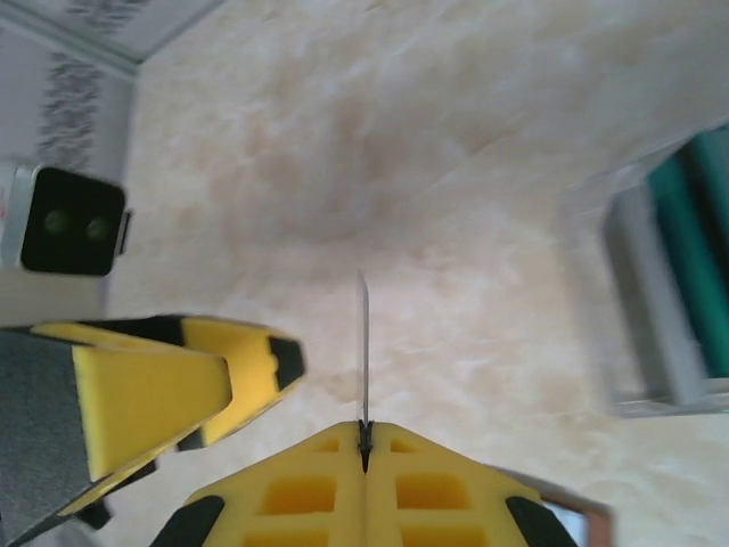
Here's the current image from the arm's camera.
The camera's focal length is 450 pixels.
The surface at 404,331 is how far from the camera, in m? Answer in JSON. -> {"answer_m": 0.313}
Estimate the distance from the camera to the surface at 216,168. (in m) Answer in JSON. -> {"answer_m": 0.512}
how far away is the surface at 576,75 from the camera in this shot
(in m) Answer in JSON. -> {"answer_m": 0.255}
